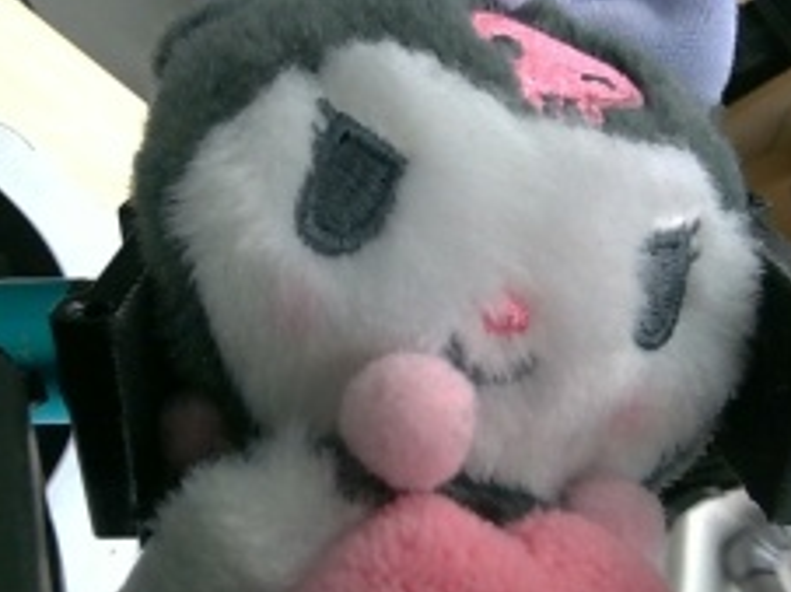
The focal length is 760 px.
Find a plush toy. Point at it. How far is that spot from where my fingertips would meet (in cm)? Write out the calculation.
Where the fingertips would meet: pixel (433, 317), depth ≈ 11.2 cm
Plush toy: pixel (442, 225), depth ≈ 7.1 cm
Forward = object depth − fingertip depth = 7.1 − 11.2 = -4.1 cm
Right of the fingertips ≈ -0.2 cm
Down from the fingertips ≈ -1.1 cm
Straight-line distance = √(forward² + right² + down²) = √((-4.1)² + (-0.2)² + (-1.1)²) = 4.2 cm
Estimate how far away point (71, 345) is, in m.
0.077
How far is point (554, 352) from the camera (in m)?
0.073
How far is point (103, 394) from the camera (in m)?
0.078
